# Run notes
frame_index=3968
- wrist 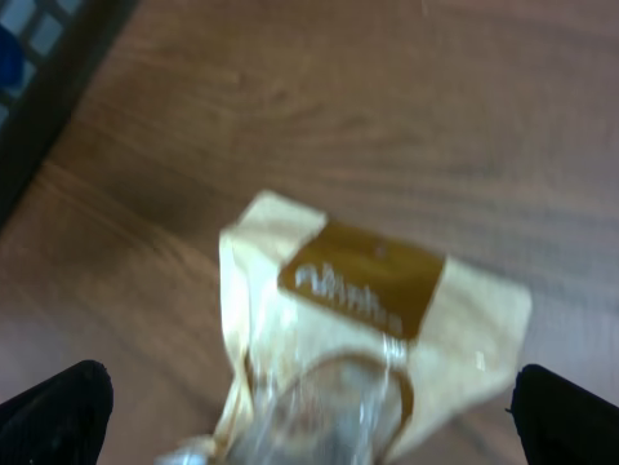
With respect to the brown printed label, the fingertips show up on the left side of the frame.
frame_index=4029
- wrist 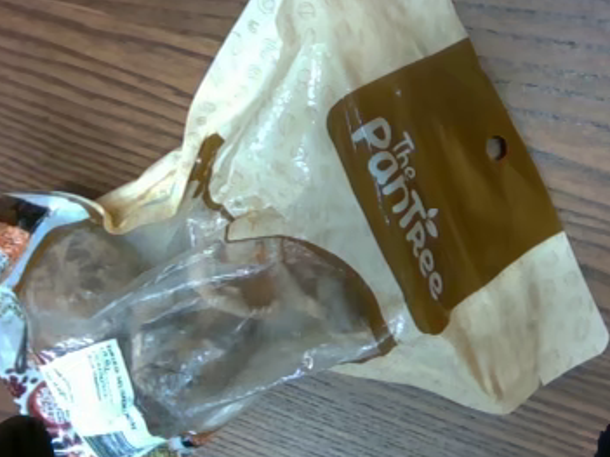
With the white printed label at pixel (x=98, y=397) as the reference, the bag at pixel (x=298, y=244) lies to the right in the picture.
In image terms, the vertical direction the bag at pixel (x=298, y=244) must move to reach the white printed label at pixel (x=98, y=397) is down.
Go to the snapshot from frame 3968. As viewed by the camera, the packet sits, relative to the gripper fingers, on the right.
